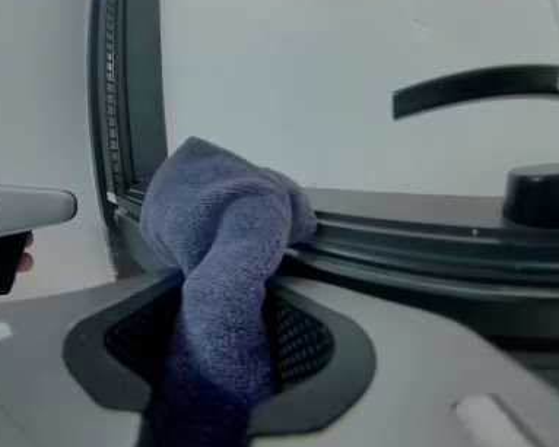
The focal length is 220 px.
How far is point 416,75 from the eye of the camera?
114mm

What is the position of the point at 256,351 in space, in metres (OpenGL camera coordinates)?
(-0.008, -0.055, -0.093)

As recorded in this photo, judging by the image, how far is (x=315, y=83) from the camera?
148 mm

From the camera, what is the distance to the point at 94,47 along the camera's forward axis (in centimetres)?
17.3

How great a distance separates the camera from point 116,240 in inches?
11.19

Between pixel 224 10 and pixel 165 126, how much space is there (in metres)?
0.174

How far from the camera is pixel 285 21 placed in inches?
5.38

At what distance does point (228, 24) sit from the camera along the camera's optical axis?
0.160 metres

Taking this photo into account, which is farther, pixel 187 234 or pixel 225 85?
pixel 225 85

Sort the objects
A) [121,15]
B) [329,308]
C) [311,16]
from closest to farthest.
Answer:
[329,308] → [311,16] → [121,15]

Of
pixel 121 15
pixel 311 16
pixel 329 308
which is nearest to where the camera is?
pixel 329 308

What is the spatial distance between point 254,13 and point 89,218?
1.207 ft

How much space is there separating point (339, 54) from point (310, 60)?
23 millimetres

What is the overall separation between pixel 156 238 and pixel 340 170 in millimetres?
133

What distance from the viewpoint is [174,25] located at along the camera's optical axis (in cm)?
19.5

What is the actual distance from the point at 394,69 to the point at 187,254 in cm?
16.4

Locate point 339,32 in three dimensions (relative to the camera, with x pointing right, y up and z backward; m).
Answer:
(0.051, 0.131, -0.124)

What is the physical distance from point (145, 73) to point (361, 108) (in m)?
0.278

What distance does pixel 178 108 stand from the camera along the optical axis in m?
0.237

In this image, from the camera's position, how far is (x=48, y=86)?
165 mm

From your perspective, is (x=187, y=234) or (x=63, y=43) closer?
(x=187, y=234)

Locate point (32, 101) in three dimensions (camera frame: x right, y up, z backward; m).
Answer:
(-0.344, 0.155, -0.155)

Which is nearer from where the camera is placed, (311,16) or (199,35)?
(311,16)
